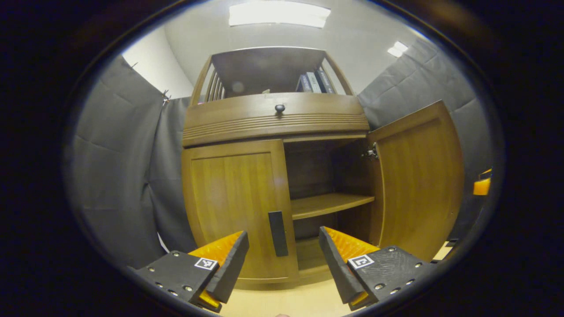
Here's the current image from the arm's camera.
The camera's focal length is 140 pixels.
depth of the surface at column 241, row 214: 0.322 m.
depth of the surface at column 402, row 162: 0.259 m.
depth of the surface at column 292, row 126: 0.365 m.
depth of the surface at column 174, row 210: 0.657 m.
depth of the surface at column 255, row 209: 0.326 m.
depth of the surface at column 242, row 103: 0.373 m.
